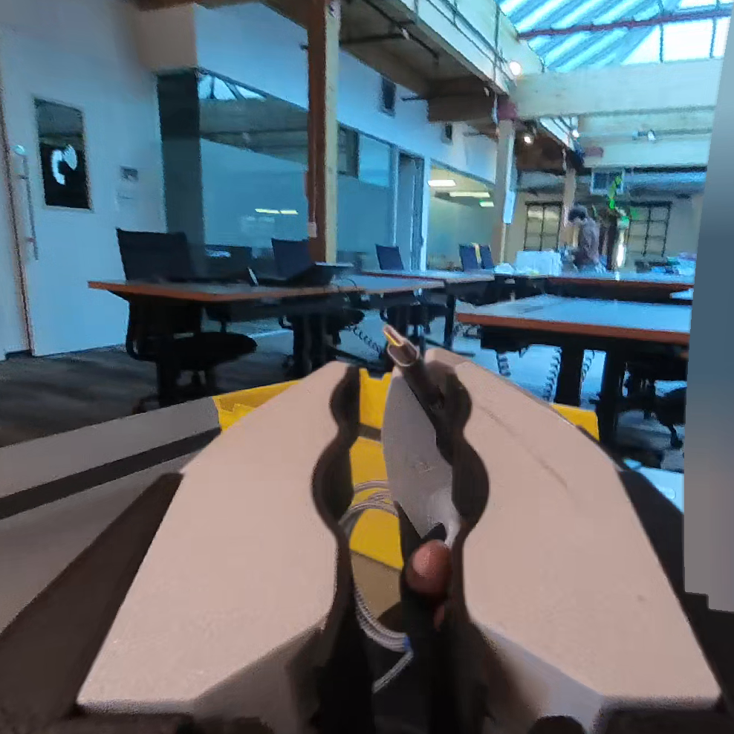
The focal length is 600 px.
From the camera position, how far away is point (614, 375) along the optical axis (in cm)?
260.8

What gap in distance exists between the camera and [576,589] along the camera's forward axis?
2.79 inches

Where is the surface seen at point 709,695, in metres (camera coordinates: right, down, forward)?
(0.036, 0.035, 0.058)

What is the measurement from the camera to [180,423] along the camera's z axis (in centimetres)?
83.5

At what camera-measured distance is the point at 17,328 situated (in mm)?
4944

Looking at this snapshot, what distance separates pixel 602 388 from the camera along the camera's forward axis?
2.69 m

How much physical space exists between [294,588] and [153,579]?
18 mm

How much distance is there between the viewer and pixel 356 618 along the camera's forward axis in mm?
321

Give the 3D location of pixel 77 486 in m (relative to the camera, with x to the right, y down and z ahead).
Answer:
(-0.281, 0.124, 0.601)

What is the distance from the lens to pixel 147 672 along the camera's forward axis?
0.212 ft

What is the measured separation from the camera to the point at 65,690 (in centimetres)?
6.3

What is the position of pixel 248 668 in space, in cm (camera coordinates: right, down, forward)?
(-1.3, 3.4, 6.4)

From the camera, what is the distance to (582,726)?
0.06m
